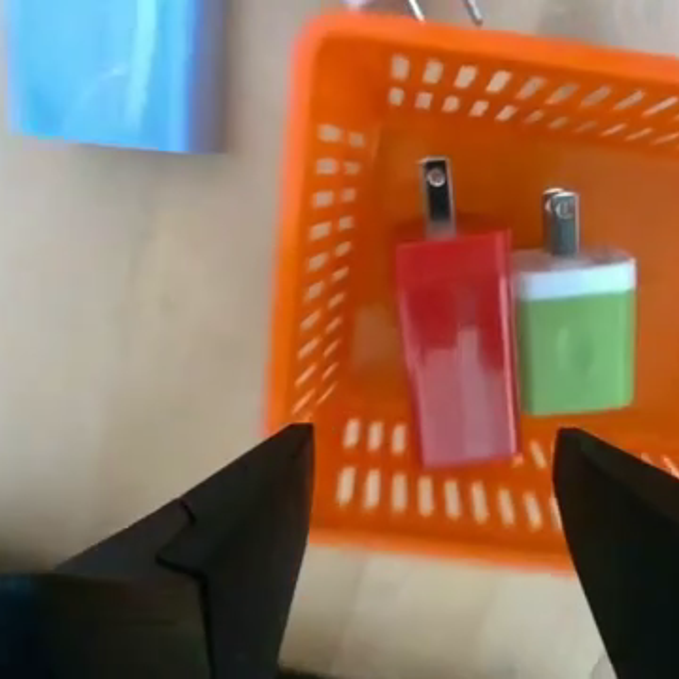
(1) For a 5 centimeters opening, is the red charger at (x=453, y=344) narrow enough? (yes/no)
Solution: yes
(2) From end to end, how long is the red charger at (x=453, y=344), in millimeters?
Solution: 60 millimeters
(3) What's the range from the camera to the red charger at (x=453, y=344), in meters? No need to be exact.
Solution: 0.14 meters
